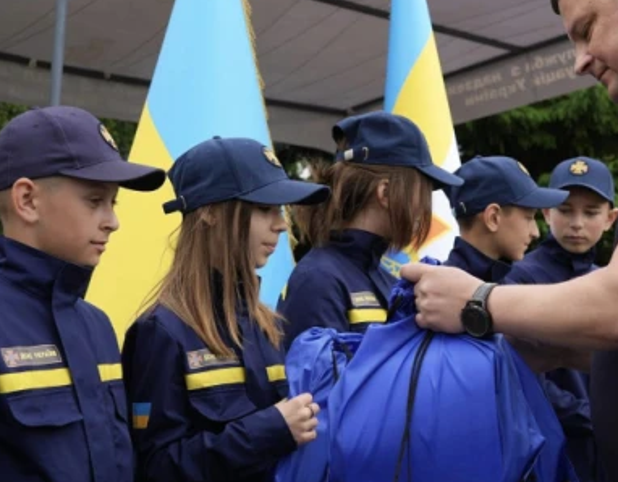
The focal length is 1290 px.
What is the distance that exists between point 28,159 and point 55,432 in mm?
574

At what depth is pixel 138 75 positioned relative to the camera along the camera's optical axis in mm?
9760

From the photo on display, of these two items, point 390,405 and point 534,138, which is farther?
point 534,138

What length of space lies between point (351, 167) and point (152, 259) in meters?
1.06

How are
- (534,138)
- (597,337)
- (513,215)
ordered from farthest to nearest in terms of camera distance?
(534,138)
(513,215)
(597,337)

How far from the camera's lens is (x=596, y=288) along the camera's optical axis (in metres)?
2.05

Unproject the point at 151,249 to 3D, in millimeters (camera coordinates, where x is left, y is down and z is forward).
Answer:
(550, 31, 4549)

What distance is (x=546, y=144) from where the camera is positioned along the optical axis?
53.7ft

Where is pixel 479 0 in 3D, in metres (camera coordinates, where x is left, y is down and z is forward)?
(-1.11, -1.56, 8.32)

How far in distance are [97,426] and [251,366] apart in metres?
0.52

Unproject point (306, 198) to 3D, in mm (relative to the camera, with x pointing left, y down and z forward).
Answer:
(6, -106, 3194)

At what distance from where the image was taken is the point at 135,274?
4537mm

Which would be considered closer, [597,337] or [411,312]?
[597,337]

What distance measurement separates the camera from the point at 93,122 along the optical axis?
9.28 ft

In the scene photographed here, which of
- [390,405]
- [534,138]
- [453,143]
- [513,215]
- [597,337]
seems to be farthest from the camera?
[534,138]

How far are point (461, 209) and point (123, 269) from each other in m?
1.20

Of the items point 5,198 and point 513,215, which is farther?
point 513,215

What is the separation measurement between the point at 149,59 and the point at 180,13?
461 centimetres

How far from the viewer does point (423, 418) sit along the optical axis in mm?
2464

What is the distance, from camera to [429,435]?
8.10 ft

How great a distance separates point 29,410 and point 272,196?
0.87 metres

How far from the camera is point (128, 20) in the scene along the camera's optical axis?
342 inches

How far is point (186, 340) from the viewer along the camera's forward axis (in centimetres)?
295
